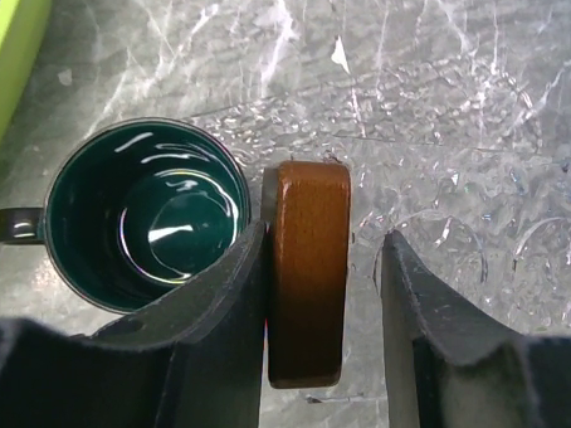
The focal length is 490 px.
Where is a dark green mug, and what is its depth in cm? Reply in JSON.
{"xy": [154, 217], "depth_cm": 29.0}
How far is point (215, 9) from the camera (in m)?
0.33
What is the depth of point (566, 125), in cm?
36.2
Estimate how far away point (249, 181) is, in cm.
31.4
